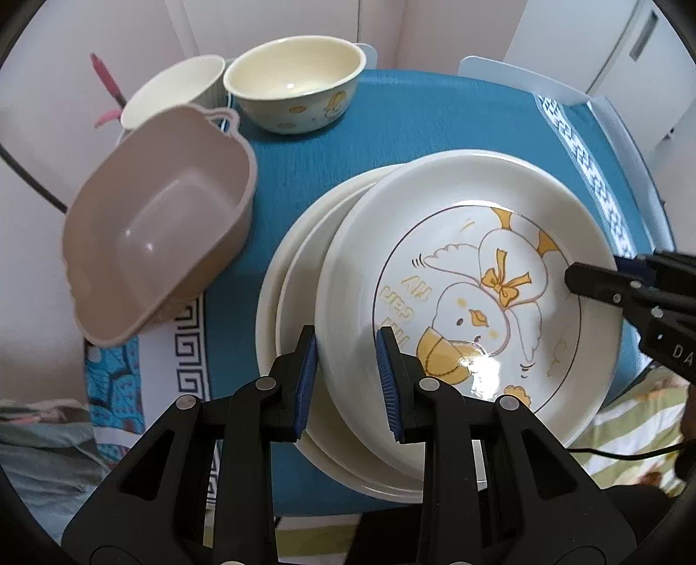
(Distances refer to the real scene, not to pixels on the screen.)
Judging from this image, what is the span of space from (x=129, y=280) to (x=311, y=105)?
0.204 metres

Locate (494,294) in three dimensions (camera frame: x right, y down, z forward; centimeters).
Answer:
(9.3, 1.4, 15.1)

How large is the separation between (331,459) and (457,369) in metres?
0.085

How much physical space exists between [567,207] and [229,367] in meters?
0.252

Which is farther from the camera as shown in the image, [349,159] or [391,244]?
[349,159]

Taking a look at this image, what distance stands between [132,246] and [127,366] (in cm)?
10.1

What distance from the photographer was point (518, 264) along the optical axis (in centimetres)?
15.4

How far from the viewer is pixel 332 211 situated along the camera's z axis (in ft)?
0.510

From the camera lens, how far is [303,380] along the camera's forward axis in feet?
0.270

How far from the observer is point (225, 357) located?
0.153 m

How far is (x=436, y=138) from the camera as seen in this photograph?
0.733 ft

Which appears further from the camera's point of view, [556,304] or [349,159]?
[349,159]

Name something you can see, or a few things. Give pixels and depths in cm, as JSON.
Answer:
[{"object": "yellow duck drawing", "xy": [464, 308], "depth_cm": 14.8}, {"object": "tilted taupe plastic basin", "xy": [160, 230], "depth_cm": 18.1}, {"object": "table", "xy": [436, 121], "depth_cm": 23.2}, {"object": "white bowl", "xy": [169, 95], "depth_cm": 20.9}, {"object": "cream duck bowl", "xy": [296, 87], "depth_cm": 23.1}]

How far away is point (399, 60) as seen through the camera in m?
0.253

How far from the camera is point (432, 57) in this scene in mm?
246

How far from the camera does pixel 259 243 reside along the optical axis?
0.589ft

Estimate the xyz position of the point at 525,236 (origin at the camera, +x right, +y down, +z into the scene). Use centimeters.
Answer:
(12.4, -2.5, 15.5)

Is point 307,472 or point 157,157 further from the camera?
point 157,157
